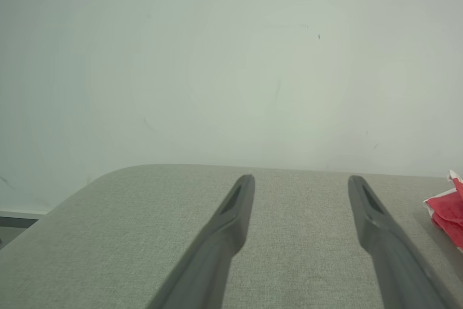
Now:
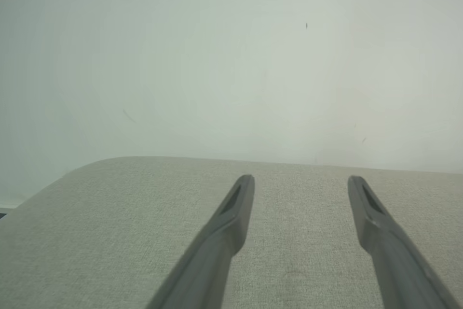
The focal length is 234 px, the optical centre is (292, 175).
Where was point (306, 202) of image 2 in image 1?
[323, 208]
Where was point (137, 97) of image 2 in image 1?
[156, 107]
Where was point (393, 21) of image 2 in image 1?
[404, 29]
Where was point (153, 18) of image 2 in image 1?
[172, 32]
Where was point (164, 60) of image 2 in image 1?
[182, 71]
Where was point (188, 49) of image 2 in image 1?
[205, 60]
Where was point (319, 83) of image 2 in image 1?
[331, 91]
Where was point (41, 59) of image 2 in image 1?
[65, 72]
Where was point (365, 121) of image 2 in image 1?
[377, 127]
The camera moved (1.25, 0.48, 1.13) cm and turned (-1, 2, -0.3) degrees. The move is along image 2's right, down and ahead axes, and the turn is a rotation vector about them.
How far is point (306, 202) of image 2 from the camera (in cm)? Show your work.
Match in image 1: (323, 208)
Lens distortion: small
Without the rotation = (323, 208) rotated by (1, -2, 0.3) degrees = (315, 204)
Disparity in x = 315 - 306 = 9 px, too small to triangulate
Depth by eye: about 32.2 cm
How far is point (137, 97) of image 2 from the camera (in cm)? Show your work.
Match in image 1: (156, 107)
Lens distortion: small
Without the rotation = (156, 107) rotated by (1, -2, 0.3) degrees = (144, 100)
Disparity in x = 144 - 137 = 7 px, too small to triangulate
Depth by eye: about 53.0 cm
